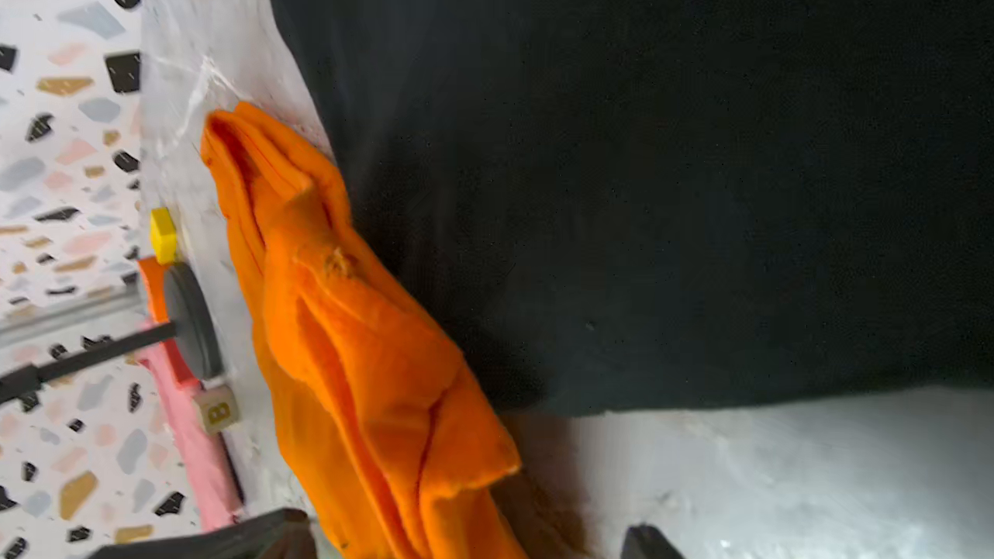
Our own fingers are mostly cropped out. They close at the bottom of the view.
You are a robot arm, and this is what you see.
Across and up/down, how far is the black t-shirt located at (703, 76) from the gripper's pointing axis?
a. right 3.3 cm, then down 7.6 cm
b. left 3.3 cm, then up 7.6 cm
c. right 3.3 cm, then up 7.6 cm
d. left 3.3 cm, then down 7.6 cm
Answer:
c
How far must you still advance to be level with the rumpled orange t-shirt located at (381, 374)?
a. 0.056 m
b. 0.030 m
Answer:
b
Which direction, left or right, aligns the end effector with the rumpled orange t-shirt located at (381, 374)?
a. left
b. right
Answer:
a
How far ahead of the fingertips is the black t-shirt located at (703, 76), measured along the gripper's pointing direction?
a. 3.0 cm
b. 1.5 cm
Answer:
b
